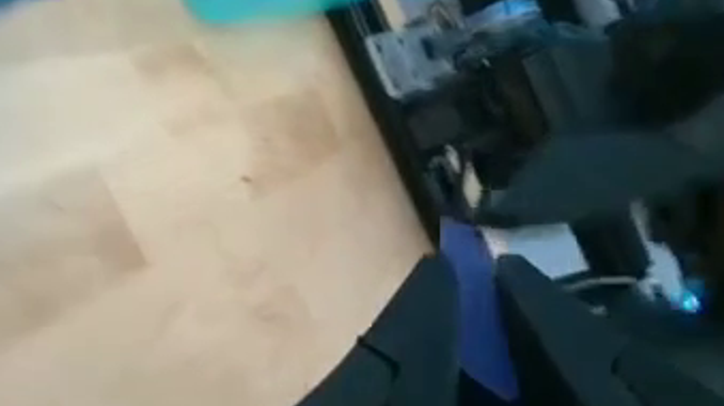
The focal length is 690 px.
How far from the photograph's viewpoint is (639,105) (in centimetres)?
16.0

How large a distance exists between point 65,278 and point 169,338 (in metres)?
0.054

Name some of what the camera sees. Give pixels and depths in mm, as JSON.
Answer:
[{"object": "blue eraser", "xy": [475, 313], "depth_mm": 90}]

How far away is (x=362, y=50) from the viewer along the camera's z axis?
0.541 meters

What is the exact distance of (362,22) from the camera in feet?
1.822

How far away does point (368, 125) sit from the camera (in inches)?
21.27

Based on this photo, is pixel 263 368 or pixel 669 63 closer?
pixel 669 63

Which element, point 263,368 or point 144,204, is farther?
point 263,368

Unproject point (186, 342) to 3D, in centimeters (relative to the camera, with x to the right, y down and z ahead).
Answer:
(-7.5, 6.0, 30.8)

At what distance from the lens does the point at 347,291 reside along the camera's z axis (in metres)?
0.434

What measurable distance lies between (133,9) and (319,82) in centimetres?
16.9

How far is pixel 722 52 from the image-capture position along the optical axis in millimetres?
141

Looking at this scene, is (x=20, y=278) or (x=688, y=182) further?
(x=20, y=278)

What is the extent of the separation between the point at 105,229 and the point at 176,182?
0.171ft

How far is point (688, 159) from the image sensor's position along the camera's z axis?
0.128 m

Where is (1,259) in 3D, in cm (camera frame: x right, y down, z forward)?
(-12.4, 1.9, 24.8)

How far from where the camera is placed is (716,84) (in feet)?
0.469

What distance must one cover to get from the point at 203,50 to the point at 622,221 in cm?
73.1
